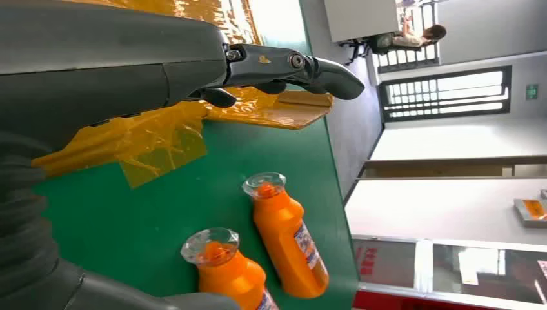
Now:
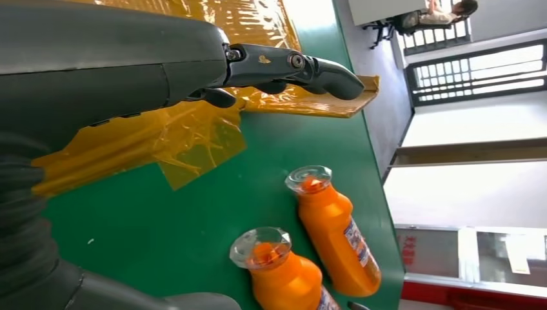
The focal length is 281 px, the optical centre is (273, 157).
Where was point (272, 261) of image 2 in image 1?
[219, 256]
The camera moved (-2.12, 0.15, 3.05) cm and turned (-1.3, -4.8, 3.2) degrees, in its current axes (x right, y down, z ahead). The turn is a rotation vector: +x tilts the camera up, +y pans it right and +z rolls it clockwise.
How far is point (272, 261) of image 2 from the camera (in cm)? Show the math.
Same point in image 1: (219, 256)
Lens distortion: small
Corrected for the turn = (219, 256) rotated by (1.3, 4.8, -3.2) degrees = (249, 250)
Parallax in x = 249 - 272 = -23 px
Pixels from centre = 249 - 273 = -24 px
Depth = (focal length * move right - pixels from centre * move ahead) / parallax = (281 * (-2.12) - (-24) * 3.05) / (-23) = (-595.72 - (-73.2)) / (-23) = -522.52 / (-23) = 22.7 cm
